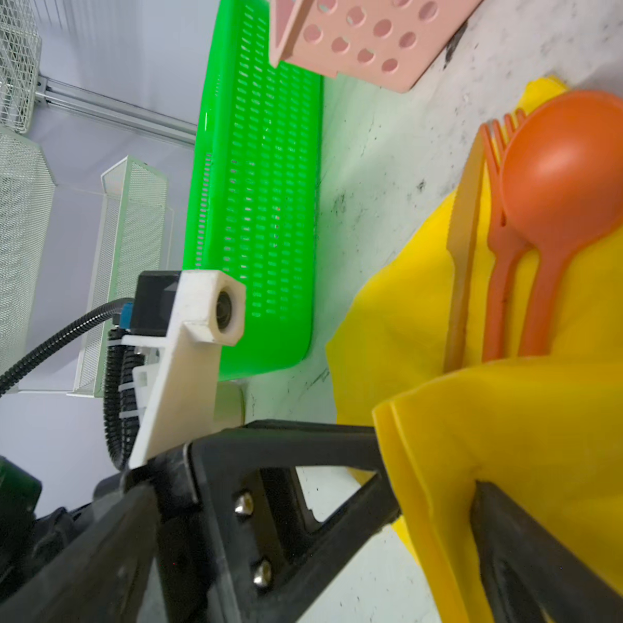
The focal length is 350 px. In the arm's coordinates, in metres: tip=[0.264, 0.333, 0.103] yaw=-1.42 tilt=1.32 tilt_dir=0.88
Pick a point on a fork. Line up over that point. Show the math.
Fork: pixel (506, 243)
Where the gripper would land: (521, 483)
Gap right in the image ≈ 0.014 m, after correcting for the viewing angle (in raw pixels, the point is left of the landing spot)
Gap up in the image ≈ 0.082 m
Image right, in the arm's axes = (cos(yaw), sin(yaw)) = (cos(-1.42), sin(-1.42)) = (0.150, -0.989)
Image up, in the arm's axes = (-sin(yaw), cos(yaw)) = (0.989, 0.150)
Move = gap right * image right + gap up * image up = 0.014 * (0.150, -0.989) + 0.082 * (0.989, 0.150) = (0.083, -0.002) m
Goal = tip + move = (0.264, 0.333) + (0.083, -0.002) = (0.347, 0.331) m
Distance to move = sqrt(0.083^2 + (-0.002)^2) = 0.083 m
Already lined up (within 0.02 m)? 0.083 >= 0.02, so no
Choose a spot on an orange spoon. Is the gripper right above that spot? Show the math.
Orange spoon: pixel (575, 170)
Where the gripper would land: (521, 483)
Gap right in the image ≈ 0.048 m
Gap up in the image ≈ 0.088 m
Image right, in the arm's axes = (cos(yaw), sin(yaw)) = (cos(-1.42), sin(-1.42)) = (0.150, -0.989)
Image up, in the arm's axes = (-sin(yaw), cos(yaw)) = (0.989, 0.150)
Move = gap right * image right + gap up * image up = 0.048 * (0.150, -0.989) + 0.088 * (0.989, 0.150) = (0.094, -0.034) m
Goal = tip + move = (0.264, 0.333) + (0.094, -0.034) = (0.358, 0.299) m
Distance to move = sqrt(0.094^2 + (-0.034)^2) = 0.100 m
Lined up (within 0.02 m)? 0.100 >= 0.02, so no
